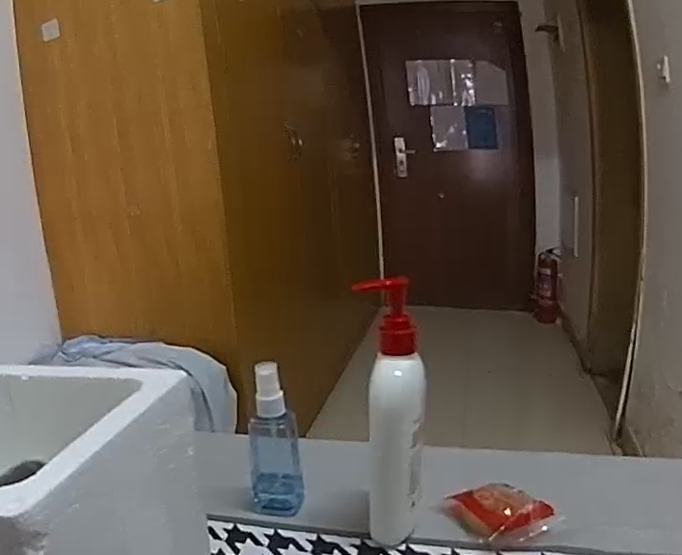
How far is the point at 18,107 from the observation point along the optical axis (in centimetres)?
150.1

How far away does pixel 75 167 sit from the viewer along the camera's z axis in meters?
1.536

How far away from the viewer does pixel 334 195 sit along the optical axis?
2.726m

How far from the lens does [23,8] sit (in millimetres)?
1449

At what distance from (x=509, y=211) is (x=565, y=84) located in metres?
0.970

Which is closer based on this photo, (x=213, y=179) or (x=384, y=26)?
(x=213, y=179)

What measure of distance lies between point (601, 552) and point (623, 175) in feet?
8.244

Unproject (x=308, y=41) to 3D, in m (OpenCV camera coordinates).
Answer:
(-0.095, -1.026, 2.426)

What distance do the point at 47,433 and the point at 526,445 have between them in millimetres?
2005

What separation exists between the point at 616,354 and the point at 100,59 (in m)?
2.516

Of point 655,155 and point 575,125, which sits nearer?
point 655,155

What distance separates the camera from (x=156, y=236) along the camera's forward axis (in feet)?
5.043

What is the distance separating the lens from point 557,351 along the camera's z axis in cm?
309.0

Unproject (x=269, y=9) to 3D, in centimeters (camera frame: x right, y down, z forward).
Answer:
(-19.8, -95.0, 191.7)

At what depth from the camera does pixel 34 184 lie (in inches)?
61.60

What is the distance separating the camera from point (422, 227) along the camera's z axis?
3.912m

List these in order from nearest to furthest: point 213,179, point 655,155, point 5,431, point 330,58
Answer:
point 5,431, point 213,179, point 655,155, point 330,58

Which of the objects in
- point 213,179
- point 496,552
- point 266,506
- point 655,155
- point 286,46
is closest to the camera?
point 496,552

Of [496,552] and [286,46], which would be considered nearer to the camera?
[496,552]

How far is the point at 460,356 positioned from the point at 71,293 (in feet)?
6.659

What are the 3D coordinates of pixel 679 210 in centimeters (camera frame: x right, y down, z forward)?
(102.0, -25.5, 156.5)

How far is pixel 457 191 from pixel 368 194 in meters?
0.591

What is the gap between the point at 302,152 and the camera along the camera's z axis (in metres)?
2.208
